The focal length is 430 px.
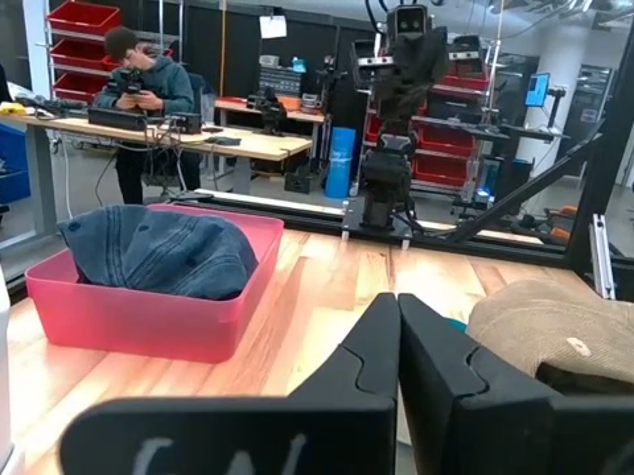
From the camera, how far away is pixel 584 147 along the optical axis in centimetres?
67.7

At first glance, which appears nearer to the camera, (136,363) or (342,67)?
(136,363)

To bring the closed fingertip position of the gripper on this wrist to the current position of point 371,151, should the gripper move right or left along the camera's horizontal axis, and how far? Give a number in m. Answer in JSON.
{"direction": "right", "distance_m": 0.075}

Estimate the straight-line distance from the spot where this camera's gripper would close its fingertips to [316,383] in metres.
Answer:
0.049

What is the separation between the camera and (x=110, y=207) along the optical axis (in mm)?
449

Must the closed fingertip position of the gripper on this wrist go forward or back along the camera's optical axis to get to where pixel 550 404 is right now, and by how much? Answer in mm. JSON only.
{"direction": "back", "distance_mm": 72}

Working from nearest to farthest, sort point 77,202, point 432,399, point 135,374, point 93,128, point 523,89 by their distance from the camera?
1. point 432,399
2. point 135,374
3. point 93,128
4. point 77,202
5. point 523,89

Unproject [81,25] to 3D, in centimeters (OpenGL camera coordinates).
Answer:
(-261.8, 237.3, -504.2)

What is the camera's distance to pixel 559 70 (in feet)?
14.037

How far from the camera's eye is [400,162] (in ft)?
2.334

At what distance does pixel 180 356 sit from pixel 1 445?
157mm

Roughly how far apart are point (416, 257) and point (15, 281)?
542 mm

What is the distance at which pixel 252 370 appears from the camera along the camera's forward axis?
40.0 cm

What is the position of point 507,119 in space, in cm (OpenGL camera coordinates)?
(202.6, 125.6, -435.5)

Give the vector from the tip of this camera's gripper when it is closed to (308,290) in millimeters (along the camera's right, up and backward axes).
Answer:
(-31, -50, -455)

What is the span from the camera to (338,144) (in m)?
4.607

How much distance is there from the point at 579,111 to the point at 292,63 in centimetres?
322.2

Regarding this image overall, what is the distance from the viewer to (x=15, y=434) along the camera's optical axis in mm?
314

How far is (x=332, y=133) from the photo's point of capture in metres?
4.680

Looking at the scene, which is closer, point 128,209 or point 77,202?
point 128,209

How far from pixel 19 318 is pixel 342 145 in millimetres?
4331

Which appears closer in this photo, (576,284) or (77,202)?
(576,284)

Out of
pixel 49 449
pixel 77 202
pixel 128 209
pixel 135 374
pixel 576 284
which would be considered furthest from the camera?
pixel 77 202

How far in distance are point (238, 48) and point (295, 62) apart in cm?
70.6

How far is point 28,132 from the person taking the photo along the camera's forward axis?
2.719m

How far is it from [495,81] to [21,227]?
445.2cm

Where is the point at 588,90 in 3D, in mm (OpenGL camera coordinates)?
(2840, 1546, -4199)
